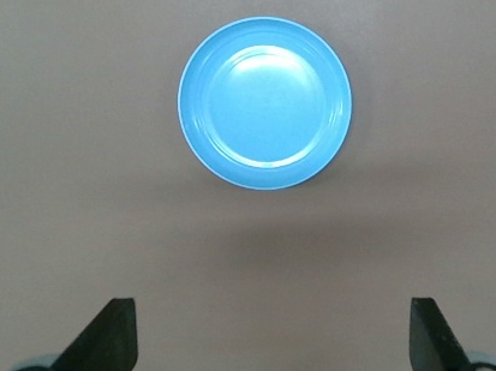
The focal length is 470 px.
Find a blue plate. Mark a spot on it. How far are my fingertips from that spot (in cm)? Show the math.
Where the fingertips would meet: at (274, 308), depth ≈ 16.4 cm
Blue plate: at (264, 103), depth ≈ 54.7 cm
Forward = object depth - fingertip depth = 54.7 - 16.4 = 38.3 cm
Right of the fingertips ≈ -3.6 cm
Down from the fingertips ≈ -9.6 cm
Straight-line distance = √(forward² + right² + down²) = √(38.3² + (-3.6)² + (-9.6)²) = 39.6 cm
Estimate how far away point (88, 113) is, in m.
0.553
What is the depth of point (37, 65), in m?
0.546
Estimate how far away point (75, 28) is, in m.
0.541
